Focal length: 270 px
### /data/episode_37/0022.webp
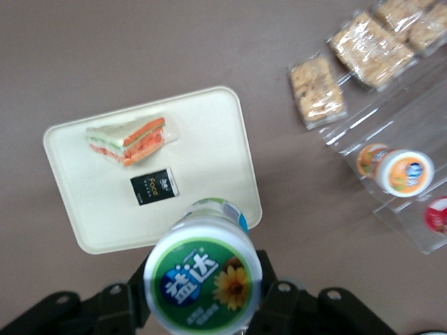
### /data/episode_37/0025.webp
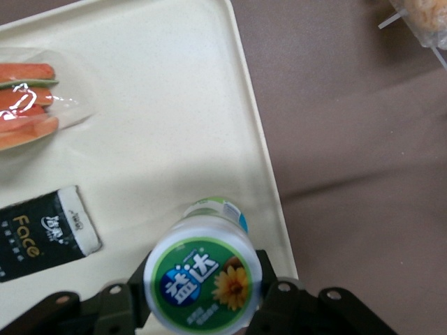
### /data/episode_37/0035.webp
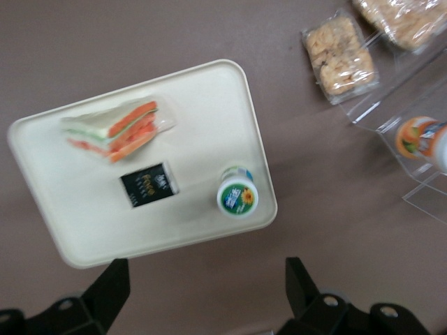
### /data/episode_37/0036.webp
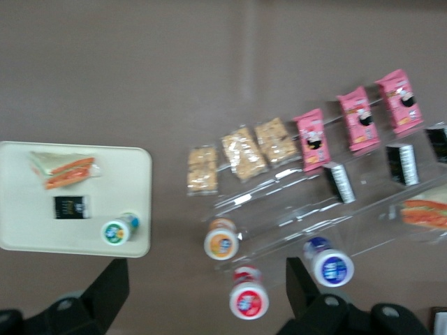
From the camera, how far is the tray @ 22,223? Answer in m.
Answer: 0.655
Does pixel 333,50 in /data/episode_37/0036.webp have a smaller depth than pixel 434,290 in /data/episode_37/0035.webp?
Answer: no
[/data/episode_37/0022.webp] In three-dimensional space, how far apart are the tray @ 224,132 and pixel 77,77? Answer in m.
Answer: 0.286
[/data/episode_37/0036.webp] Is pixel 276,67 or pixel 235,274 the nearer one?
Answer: pixel 235,274
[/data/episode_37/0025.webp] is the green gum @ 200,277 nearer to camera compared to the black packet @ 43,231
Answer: yes
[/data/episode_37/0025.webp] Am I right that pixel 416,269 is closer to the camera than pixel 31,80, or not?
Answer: no
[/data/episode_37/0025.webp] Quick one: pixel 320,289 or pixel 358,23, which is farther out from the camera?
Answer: pixel 320,289
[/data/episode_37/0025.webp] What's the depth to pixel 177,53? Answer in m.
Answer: 0.196
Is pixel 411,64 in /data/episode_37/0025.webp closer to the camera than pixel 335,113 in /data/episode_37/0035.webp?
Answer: yes
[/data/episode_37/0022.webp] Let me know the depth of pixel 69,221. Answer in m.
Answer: 0.549
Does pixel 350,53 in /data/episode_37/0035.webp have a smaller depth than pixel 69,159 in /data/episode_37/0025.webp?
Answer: no
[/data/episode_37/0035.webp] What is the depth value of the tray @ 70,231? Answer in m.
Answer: 0.464
